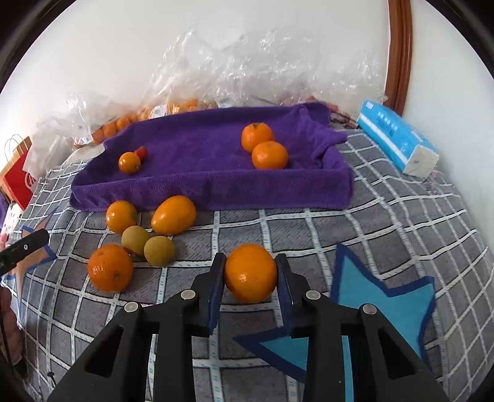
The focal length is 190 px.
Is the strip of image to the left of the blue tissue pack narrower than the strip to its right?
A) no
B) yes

A

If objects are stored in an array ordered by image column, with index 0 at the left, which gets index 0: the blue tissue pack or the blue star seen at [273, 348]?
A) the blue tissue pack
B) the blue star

B

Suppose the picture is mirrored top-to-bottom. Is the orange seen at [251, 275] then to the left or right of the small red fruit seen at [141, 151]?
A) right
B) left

A

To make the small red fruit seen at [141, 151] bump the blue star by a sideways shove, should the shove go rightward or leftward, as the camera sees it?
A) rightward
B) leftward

A

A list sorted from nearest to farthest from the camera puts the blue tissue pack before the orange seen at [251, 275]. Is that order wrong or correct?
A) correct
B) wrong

B

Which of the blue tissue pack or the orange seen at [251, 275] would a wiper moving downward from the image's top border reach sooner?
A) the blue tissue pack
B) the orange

A

